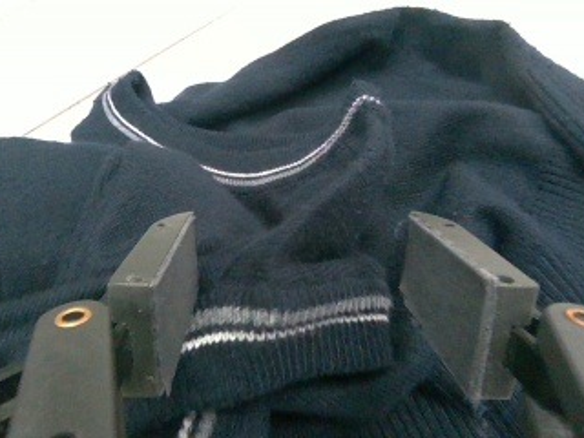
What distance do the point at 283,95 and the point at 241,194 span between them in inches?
3.63

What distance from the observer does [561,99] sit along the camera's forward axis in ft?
0.688

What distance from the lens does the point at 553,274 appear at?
0.162 m

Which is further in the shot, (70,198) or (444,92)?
(444,92)

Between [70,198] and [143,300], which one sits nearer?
[143,300]

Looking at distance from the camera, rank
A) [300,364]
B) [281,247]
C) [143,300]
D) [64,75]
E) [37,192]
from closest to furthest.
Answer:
[143,300] → [300,364] → [281,247] → [37,192] → [64,75]

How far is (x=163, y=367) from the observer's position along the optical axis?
71mm

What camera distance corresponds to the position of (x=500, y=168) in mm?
207

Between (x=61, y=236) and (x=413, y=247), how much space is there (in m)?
0.122

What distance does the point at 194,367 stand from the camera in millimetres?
92

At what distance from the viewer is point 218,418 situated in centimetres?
9.7

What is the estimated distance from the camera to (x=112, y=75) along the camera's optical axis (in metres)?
0.317

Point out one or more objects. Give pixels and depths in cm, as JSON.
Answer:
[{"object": "striped hem", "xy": [289, 329], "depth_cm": 9.7}]

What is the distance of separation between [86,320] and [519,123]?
0.221m

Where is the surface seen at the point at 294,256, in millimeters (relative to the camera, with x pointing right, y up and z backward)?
(1, -12, -130)

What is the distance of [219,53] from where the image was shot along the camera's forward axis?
330 millimetres

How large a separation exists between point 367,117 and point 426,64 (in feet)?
0.331

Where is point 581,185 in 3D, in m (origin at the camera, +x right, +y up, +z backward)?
(0.135, 0.016, -0.194)
